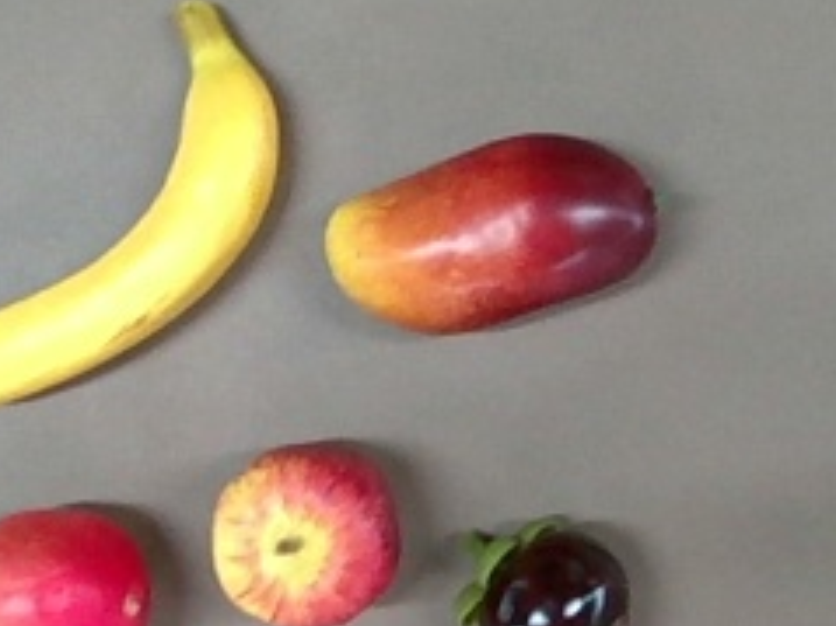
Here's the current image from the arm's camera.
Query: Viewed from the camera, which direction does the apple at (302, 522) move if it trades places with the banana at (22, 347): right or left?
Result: left
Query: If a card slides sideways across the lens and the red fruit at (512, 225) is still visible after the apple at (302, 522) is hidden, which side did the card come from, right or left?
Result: left
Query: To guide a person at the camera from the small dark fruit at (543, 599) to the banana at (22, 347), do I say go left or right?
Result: left
